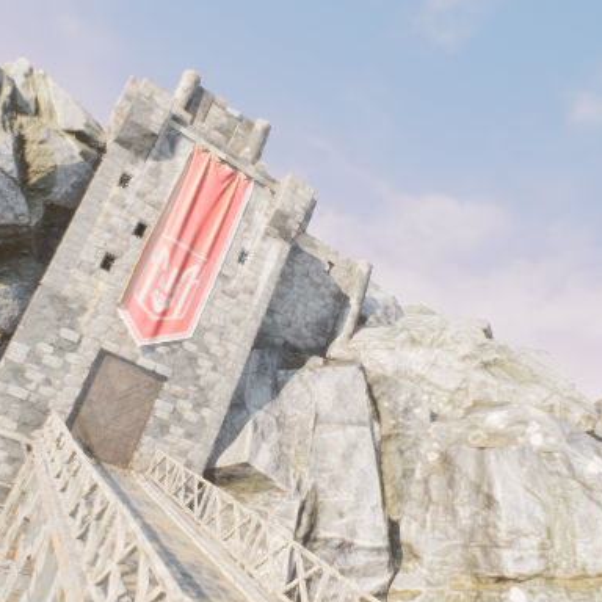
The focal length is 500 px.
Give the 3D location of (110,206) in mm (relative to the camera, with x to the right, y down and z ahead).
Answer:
(-7715, -3803, 19473)

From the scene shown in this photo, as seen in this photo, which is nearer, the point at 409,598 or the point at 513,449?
the point at 409,598

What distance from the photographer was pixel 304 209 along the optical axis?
23786 mm

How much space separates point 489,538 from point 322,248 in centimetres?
1589

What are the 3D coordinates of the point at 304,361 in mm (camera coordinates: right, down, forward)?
(59, 3169, 26304)

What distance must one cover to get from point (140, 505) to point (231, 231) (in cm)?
1233

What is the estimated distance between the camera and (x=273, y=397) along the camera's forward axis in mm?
24244

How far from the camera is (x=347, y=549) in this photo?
20.7 m

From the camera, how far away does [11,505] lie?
16.7 meters

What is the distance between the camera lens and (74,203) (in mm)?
20909

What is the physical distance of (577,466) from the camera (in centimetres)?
2191

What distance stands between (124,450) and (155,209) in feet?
32.6

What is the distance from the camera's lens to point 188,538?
12.3 metres

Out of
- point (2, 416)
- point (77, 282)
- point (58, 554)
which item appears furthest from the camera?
point (77, 282)

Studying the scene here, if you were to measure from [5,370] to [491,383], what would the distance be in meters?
22.4

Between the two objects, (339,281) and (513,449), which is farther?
(339,281)

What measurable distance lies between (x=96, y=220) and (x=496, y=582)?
804 inches

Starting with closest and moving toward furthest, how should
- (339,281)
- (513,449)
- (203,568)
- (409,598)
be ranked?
(203,568)
(409,598)
(513,449)
(339,281)

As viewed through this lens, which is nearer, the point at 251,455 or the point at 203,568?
the point at 203,568

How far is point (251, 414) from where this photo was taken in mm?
22938

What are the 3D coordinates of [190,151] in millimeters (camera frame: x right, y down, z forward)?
(-4892, -6480, 21497)

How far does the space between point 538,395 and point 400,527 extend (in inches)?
395

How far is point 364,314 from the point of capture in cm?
2981
